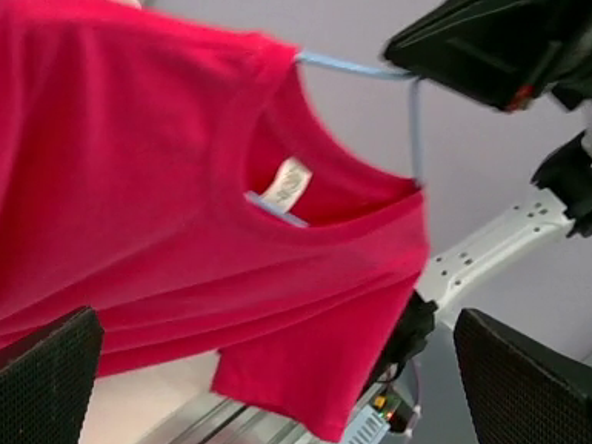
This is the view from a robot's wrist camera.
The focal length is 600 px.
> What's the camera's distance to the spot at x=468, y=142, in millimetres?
925 mm
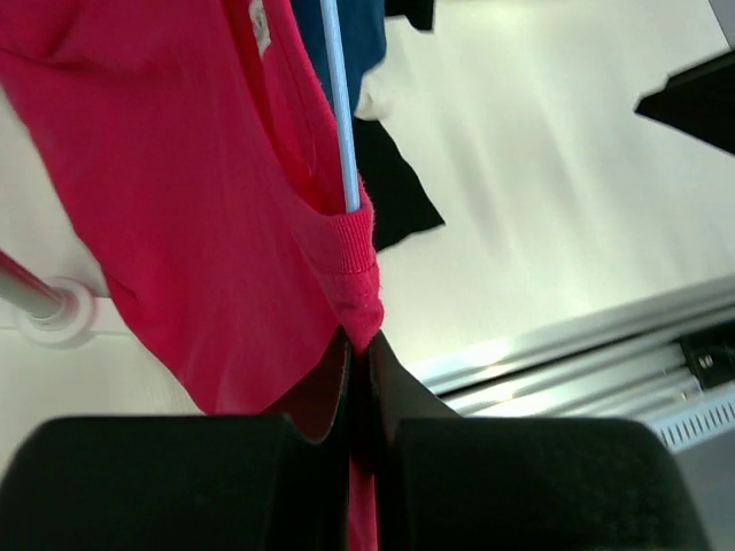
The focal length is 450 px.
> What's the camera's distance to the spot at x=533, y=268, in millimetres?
515 mm
